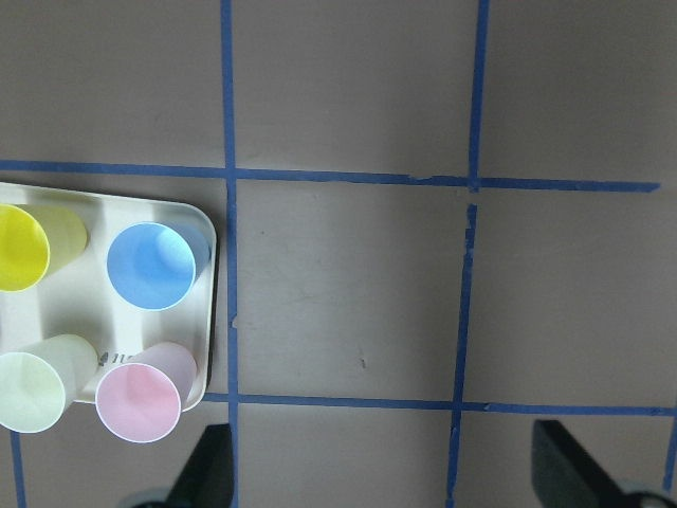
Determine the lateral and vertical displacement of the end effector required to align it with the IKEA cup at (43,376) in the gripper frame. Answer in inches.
To line the gripper up with the IKEA cup at (43,376) in its own frame, it should move 11.2 inches to the left and 3.3 inches down.
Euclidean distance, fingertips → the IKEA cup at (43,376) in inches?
The fingertips are 16.1 inches from the IKEA cup at (43,376).
